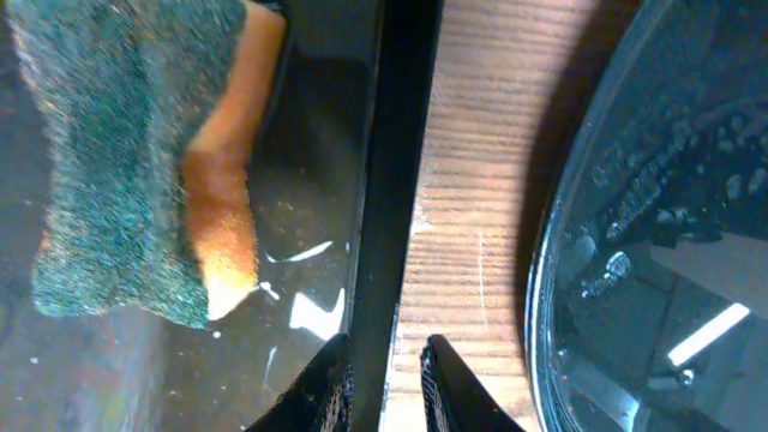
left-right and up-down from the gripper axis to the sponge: 6.5 cm to the left / 6.1 cm up.
